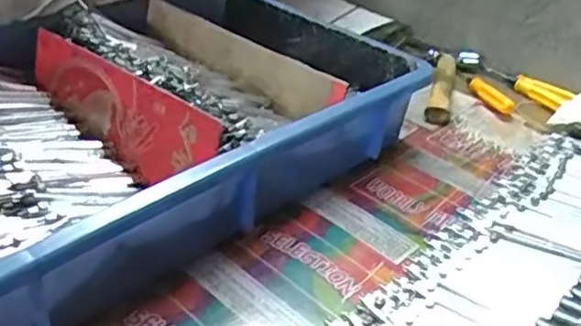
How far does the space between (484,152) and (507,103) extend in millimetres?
76

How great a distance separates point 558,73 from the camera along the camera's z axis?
63.4 centimetres

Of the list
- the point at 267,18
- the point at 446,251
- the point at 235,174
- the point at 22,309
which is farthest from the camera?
the point at 267,18

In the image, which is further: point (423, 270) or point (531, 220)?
point (531, 220)

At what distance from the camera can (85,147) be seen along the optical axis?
1.450 ft

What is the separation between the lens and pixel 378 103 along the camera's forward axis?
0.456 meters

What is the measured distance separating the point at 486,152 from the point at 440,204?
4.01 inches

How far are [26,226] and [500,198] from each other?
34.6 centimetres

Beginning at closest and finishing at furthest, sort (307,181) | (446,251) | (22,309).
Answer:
(22,309), (446,251), (307,181)

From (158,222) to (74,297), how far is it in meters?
0.062

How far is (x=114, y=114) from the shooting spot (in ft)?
1.468

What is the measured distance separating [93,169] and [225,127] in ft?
0.349

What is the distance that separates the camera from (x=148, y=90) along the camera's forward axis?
422mm

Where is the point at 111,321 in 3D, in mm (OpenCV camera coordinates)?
(-107, 95, 355)

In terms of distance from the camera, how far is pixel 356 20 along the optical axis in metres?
0.691

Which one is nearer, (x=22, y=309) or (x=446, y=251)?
(x=22, y=309)

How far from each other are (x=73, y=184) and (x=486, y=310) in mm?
281

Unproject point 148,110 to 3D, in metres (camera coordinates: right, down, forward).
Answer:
(-0.101, -0.038, 0.424)

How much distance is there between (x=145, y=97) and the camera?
1.386ft

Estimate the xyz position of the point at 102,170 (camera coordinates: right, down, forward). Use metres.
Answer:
(-0.137, 0.006, 0.432)

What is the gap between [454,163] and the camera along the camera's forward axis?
52.6 cm

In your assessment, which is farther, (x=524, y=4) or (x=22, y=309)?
(x=524, y=4)

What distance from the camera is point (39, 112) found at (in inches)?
18.61
